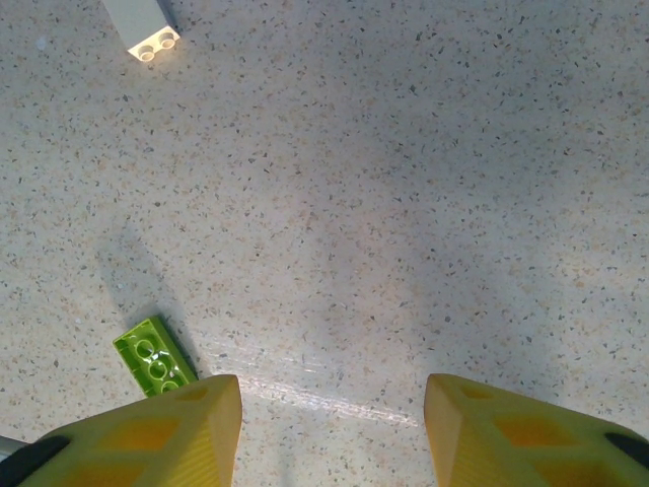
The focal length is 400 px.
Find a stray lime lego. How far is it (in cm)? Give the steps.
Location: (154, 357)
Edges: (132, 374), (178, 345)
Size in pixels = √((178 - 132)² + (374 - 345)²) = 54 px
True size ≈ 3.5 cm
Distance from the camera = focal length · true size / size in pixels = 400 · 3.5 / 54 = 25.9 cm
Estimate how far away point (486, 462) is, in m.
0.06
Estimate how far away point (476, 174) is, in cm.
24.2
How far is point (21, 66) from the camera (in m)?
0.27
